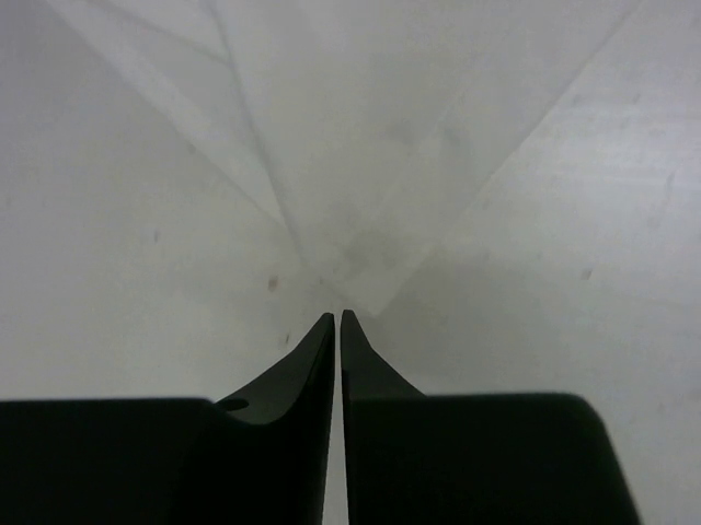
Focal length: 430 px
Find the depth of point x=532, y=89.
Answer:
About 15.8 centimeters
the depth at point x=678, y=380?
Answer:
About 15.1 centimeters
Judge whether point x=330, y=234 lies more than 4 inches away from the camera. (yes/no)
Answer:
Yes
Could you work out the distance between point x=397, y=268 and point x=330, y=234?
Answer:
About 3.3 centimeters
